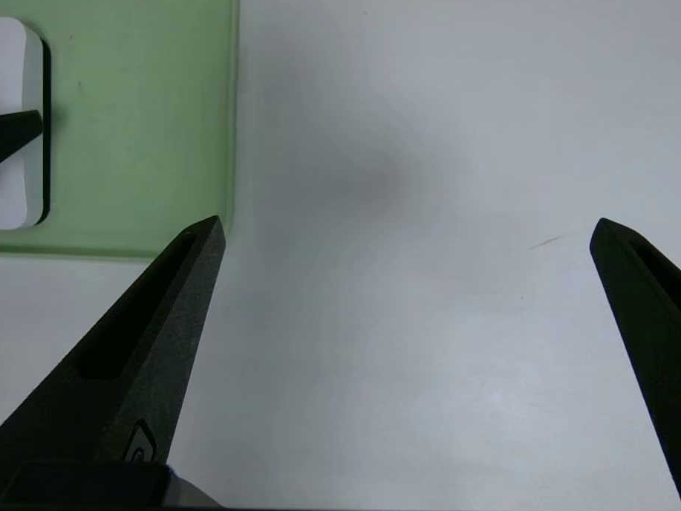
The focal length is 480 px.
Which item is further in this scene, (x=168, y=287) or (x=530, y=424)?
(x=530, y=424)

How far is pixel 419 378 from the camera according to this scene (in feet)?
0.998

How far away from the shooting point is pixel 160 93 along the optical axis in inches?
12.48

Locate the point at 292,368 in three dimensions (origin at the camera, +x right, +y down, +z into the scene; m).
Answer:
(-0.031, 0.073, 0.315)

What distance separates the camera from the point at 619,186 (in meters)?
0.286

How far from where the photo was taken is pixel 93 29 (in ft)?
1.053

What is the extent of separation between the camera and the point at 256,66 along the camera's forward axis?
1.017 ft

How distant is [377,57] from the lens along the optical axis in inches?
11.84

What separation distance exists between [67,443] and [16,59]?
316 mm

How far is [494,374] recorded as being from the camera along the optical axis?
29.8cm

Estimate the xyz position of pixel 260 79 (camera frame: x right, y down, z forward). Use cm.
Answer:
(-5.1, -11.3, 31.0)

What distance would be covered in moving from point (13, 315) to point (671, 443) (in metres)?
0.380

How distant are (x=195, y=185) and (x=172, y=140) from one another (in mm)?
33

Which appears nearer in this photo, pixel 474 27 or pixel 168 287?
pixel 168 287

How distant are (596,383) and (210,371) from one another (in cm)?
24.7

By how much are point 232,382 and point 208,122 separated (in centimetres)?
17.0

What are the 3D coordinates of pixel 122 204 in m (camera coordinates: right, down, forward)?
(-0.143, -0.033, 0.323)

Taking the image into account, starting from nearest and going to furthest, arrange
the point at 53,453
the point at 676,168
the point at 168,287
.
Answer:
1. the point at 53,453
2. the point at 168,287
3. the point at 676,168

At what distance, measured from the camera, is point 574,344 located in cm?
29.2

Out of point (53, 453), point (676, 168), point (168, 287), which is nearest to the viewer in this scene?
point (53, 453)

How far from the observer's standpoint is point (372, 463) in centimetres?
31.0

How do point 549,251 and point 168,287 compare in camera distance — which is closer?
point 168,287

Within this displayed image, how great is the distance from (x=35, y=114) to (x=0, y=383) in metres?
0.190
